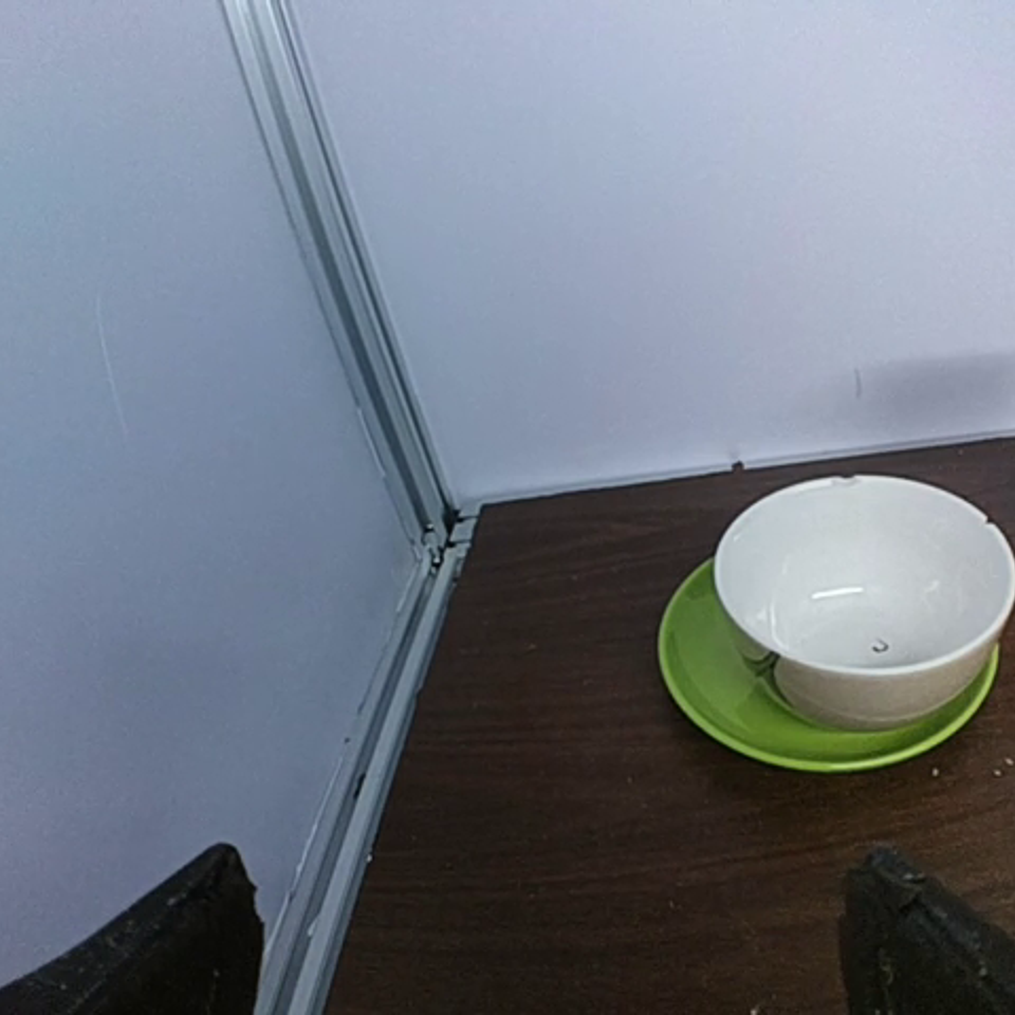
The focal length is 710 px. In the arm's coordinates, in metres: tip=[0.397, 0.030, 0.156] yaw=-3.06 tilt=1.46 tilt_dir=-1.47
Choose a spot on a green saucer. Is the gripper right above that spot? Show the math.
Green saucer: at (728, 703)
Where the gripper would land: below the picture
Offset right in the picture ≈ 0.047 m
Offset up in the picture ≈ 0.151 m
Picture right, in the arm's axes = (cos(yaw), sin(yaw)) = (cos(-3.06), sin(-3.06)) = (-0.997, -0.082)
Picture up, in the arm's axes = (-sin(yaw), cos(yaw)) = (0.082, -0.997)
Move = offset right × picture right + offset up × picture up = 0.047 × (-0.997, -0.082) + 0.151 × (0.082, -0.997) = (-0.034, -0.154) m
Target = tip + move = (0.397, 0.030) + (-0.034, -0.154) = (0.363, -0.124) m
Length of the move = √((-0.034)² + (-0.154)²) = 0.158 m
Lined up (within 0.02 m)? 0.158 ≥ 0.02, so no
